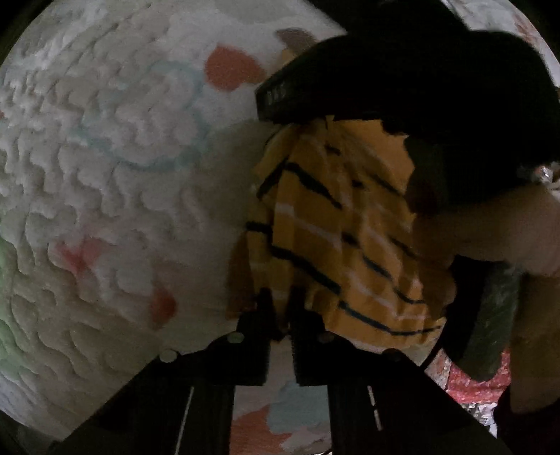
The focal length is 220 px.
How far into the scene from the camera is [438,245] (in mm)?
79

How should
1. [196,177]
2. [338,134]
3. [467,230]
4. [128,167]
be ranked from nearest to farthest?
[467,230]
[128,167]
[196,177]
[338,134]

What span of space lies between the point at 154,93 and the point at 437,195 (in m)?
0.19

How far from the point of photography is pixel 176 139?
0.13 metres

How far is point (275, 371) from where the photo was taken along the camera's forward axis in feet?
0.46

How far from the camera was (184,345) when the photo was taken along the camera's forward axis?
0.11 m

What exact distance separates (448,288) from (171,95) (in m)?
0.21

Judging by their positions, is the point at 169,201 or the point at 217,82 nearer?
the point at 169,201

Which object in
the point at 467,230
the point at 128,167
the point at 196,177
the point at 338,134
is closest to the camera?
the point at 467,230

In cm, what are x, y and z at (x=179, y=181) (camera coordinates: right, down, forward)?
(-6.3, -2.9, 12.7)

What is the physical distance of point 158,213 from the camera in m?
0.12

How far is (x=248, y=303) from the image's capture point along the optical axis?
139 mm

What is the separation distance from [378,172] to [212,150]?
154 millimetres

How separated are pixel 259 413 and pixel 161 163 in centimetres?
19.9

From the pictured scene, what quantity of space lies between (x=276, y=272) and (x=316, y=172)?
0.245ft

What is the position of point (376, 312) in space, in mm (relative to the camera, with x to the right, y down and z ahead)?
(86, 75, 171)

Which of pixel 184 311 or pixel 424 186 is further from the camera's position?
pixel 184 311

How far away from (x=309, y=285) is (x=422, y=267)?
0.07 metres

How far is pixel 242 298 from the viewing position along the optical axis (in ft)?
0.45

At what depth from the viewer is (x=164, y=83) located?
0.411 feet

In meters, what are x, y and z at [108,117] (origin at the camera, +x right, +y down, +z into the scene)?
(-0.115, -0.076, 0.100)

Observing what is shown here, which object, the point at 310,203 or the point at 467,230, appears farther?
the point at 310,203

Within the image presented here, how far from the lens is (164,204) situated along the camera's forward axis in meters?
0.12
